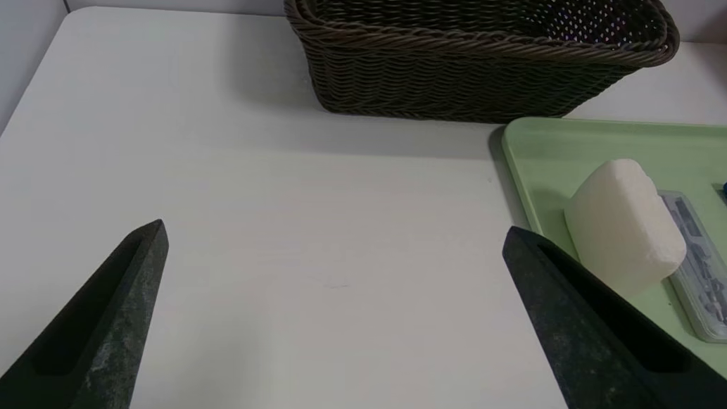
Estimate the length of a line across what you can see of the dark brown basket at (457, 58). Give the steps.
True size ≈ 26.2 cm
Opposite edges: (307, 59), (668, 59)
Size in pixels = 668 - 307 = 361 px
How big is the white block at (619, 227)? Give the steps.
True size ≈ 8.5 cm
Opposite edges: (591, 174), (651, 285)
Size in pixels = sqrt((651 - 591)^2 + (285 - 174)^2) = 126 px
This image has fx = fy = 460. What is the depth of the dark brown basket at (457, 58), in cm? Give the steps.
Distance from the camera = focal length * true size / size in pixels = 460 * 26.2 / 361 = 33.4 cm
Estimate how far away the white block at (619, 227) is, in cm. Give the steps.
Distance from the camera = focal length * true size / size in pixels = 460 * 8.5 / 126 = 31.0 cm
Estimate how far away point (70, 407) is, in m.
0.067
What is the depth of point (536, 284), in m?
0.108
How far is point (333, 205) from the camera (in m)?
0.352
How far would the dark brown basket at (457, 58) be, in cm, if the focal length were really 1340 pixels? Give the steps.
Distance from the camera = focal length * true size / size in pixels = 1340 * 26.2 / 361 = 97.3 cm
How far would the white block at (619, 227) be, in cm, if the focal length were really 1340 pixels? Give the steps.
Distance from the camera = focal length * true size / size in pixels = 1340 * 8.5 / 126 = 90.4 cm
